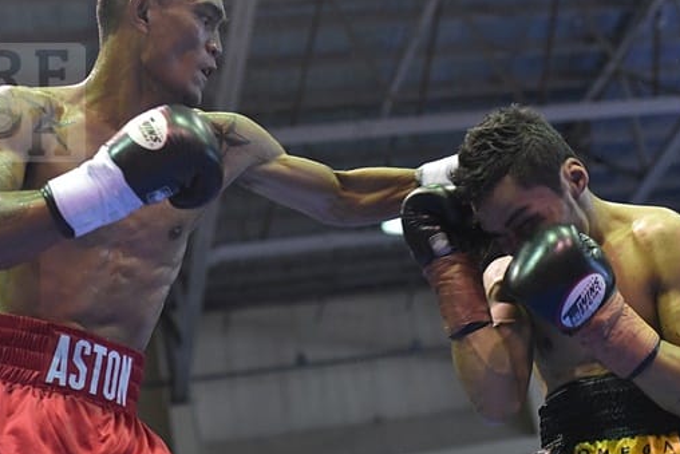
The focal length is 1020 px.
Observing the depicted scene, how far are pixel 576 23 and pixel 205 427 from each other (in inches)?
222

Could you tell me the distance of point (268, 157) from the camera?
7.73 feet

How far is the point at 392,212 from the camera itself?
2.44 metres

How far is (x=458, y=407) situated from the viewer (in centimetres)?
1133

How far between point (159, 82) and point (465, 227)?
2.29ft

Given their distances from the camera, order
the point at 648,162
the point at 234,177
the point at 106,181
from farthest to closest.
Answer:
the point at 648,162
the point at 234,177
the point at 106,181

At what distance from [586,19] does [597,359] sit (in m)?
6.39

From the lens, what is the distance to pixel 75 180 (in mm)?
1614

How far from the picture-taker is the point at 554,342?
209 centimetres

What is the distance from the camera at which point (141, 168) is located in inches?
63.1

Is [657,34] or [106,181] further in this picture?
[657,34]

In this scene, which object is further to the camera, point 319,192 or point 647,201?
point 647,201

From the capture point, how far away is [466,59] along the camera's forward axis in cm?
823

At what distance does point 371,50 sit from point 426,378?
15.5 feet

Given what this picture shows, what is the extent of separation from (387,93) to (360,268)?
3727mm

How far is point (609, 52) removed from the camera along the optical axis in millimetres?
8000

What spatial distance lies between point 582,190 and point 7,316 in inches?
44.5

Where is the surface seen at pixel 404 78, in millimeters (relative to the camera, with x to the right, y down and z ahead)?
(519, -1188, 8167)

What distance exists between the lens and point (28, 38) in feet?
22.9

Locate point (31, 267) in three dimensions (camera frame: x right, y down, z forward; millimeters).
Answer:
(-559, 73, 1857)

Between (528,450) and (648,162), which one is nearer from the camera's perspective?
(648,162)

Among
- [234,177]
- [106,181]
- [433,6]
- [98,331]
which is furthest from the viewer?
[433,6]

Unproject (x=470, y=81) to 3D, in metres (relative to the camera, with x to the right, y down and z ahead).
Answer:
(1.08, -1.21, 8.44)
